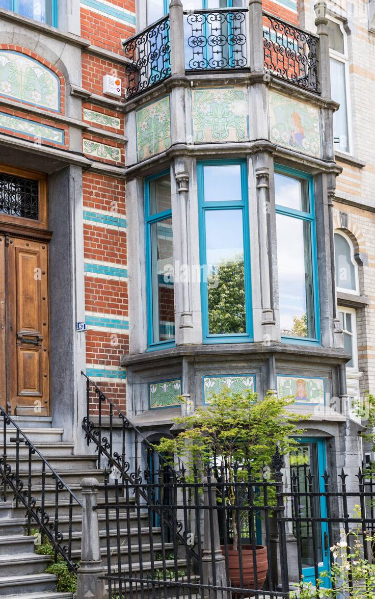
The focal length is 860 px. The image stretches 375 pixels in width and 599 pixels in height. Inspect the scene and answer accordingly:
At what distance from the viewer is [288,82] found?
1105 cm

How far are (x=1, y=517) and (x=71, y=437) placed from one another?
2.06 meters

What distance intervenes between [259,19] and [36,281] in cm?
430

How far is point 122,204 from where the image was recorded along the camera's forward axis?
37.0 feet

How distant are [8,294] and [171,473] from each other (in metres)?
3.98

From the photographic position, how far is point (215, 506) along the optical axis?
653 cm

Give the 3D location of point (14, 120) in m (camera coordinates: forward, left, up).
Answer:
(9.99, 2.01, 2.08)

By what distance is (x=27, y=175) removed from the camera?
419 inches

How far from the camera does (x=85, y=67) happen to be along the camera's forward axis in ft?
36.1

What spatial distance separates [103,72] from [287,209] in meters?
2.98

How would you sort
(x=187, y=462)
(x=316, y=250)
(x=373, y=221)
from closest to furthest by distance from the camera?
(x=187, y=462) < (x=316, y=250) < (x=373, y=221)

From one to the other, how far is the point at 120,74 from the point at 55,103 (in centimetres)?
132

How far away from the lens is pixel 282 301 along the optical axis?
1092 centimetres

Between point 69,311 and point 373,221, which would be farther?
point 373,221

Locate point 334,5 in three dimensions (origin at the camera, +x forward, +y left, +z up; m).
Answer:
(14.62, -2.50, 4.99)

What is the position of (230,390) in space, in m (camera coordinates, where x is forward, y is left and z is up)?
(9.78, -0.48, -1.03)

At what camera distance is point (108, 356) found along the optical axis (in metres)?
10.7

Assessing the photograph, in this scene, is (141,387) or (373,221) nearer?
(141,387)

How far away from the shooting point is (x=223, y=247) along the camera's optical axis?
10583 millimetres

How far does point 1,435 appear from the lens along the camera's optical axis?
941cm

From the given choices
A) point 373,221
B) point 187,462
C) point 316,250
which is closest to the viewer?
point 187,462

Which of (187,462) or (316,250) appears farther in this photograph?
(316,250)

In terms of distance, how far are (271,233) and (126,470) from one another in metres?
3.33
